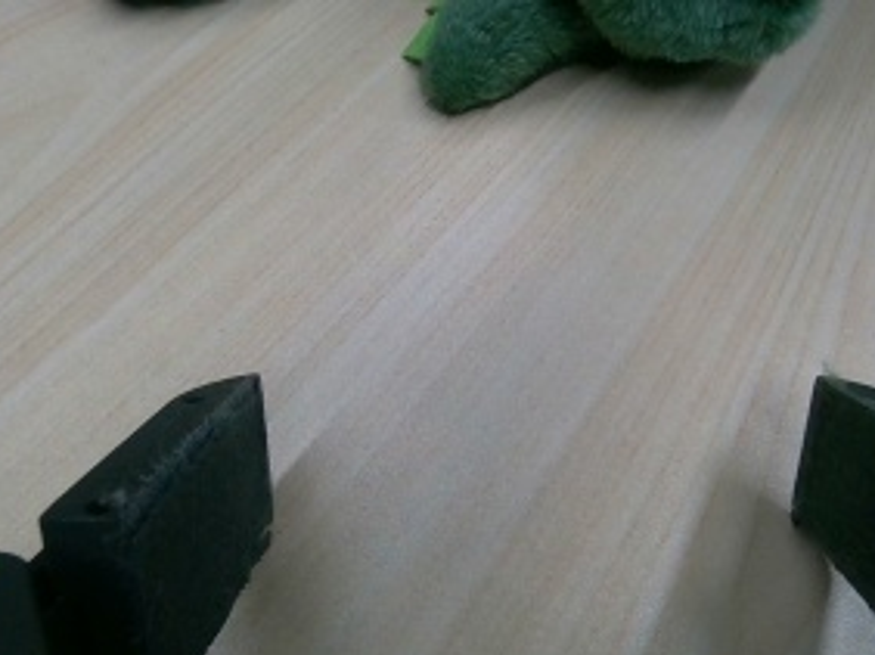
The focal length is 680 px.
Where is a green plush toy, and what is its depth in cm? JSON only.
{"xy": [491, 45], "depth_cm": 13.6}
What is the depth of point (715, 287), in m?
0.124
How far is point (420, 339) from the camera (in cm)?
11.8
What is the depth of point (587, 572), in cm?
10.0
